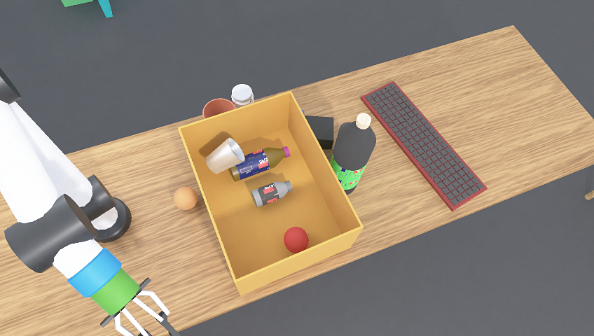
Input: How far away from the viewer does point 87,164 sit?
A. 108.2 cm
B. 158.2 cm
Output: A
Input: Does the camera see the bottle at pixel 353,151 at a greater distance than the keyboard at pixel 424,145?
A. Yes
B. No
Output: B
Input: Am I right that point 194,211 is closer to the camera than point 588,234, or not?
A. Yes
B. No
Output: A
Input: Now find how far the bottle at pixel 353,151 is from the cup at pixel 225,156.
A. 32.3 cm
B. 16.8 cm
C. 62.0 cm
Output: A
Input: Please tell me the depth of point 236,164 as seen from the camera.
A. 99.8 cm
B. 61.1 cm
C. 37.4 cm
D. 22.9 cm
Output: A
Input: Camera-wise, point 562,170 or the ball at pixel 185,198, which is closer?
A. point 562,170
B. the ball at pixel 185,198
Output: B
Input: How much distance separates the camera from the cup at pixel 225,156?
A. 31.0 cm
B. 45.5 cm
C. 66.7 cm
D. 97.8 cm
Output: D
